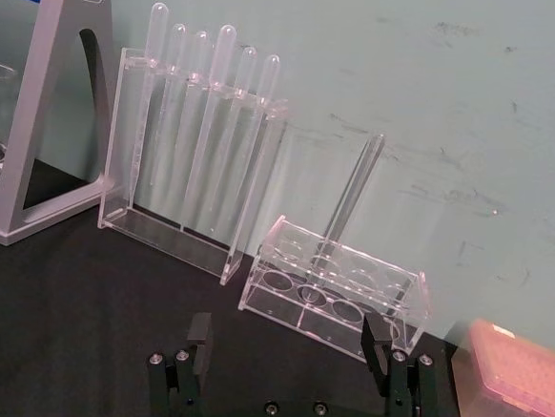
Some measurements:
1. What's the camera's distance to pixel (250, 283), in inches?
13.5
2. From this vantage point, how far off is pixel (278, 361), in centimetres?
31.3
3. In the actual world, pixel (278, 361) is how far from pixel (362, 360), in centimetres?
8.4
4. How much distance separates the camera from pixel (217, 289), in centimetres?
36.8
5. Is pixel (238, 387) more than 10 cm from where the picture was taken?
Yes.
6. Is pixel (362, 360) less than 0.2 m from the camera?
No.
